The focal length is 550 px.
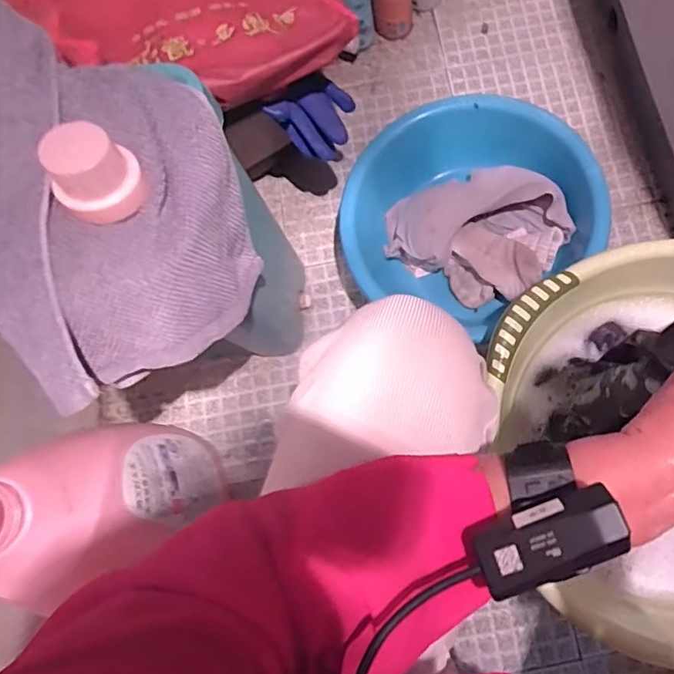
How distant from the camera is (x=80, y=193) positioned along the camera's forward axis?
1.399 ft

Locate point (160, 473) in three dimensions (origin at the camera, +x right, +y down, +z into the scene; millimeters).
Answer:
(-185, 149, 646)

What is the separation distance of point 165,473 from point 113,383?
0.583ft

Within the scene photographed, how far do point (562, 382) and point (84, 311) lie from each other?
0.497 m

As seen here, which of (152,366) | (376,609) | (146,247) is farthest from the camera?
(152,366)

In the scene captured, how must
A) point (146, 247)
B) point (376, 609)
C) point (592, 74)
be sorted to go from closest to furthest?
1. point (376, 609)
2. point (146, 247)
3. point (592, 74)

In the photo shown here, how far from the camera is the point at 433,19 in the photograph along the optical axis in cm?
90.3

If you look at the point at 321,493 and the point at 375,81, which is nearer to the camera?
the point at 321,493

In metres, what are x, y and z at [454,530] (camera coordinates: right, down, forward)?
(0.061, 0.099, 0.272)

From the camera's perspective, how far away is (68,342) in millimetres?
454

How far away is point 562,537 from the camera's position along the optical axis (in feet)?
0.759

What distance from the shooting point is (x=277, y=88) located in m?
0.628

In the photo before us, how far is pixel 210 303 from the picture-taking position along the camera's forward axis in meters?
0.483

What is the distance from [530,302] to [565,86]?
1.554ft

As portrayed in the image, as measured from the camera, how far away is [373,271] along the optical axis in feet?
2.457

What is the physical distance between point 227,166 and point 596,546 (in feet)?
1.328

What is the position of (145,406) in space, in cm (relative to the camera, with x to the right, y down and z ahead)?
(-26.9, 10.3, 86.8)

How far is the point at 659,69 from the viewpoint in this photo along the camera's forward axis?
2.150 feet

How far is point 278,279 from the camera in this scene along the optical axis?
780 mm

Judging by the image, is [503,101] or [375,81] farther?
[375,81]

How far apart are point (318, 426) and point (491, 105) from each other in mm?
573

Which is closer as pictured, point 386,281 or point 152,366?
point 152,366

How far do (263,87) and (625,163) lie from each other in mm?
550
